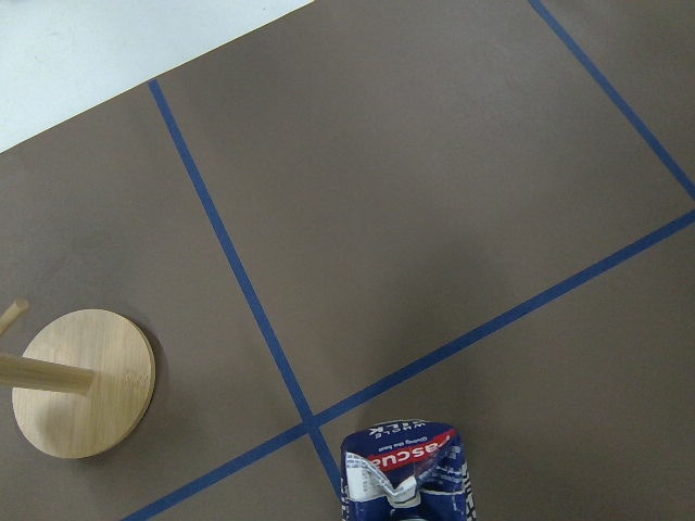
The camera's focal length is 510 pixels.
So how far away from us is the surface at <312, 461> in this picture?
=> Roughly 42.1 cm.
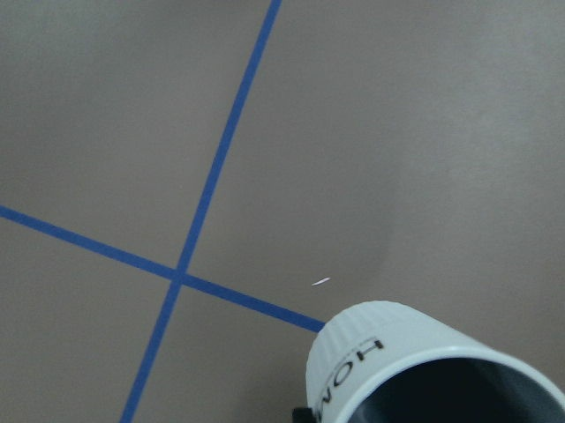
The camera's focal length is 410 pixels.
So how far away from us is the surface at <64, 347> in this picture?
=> Roughly 35.8 cm.
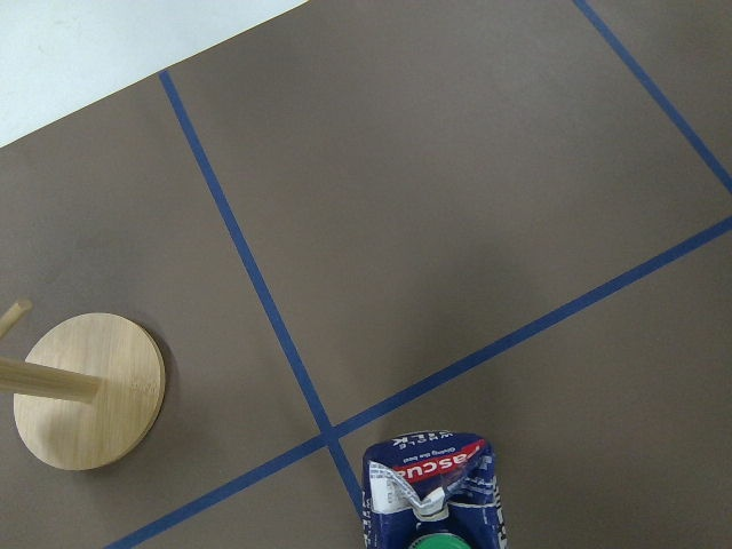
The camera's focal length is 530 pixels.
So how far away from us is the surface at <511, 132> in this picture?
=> Roughly 49.2 cm.
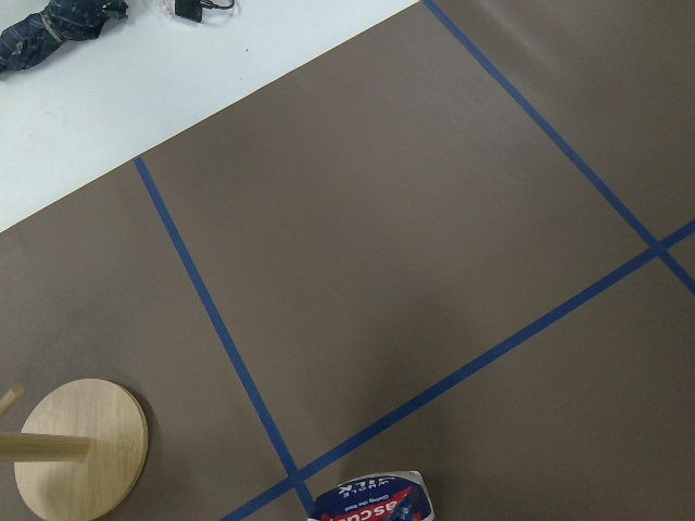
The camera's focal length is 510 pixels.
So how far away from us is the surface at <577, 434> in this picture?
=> Roughly 43.7 cm.
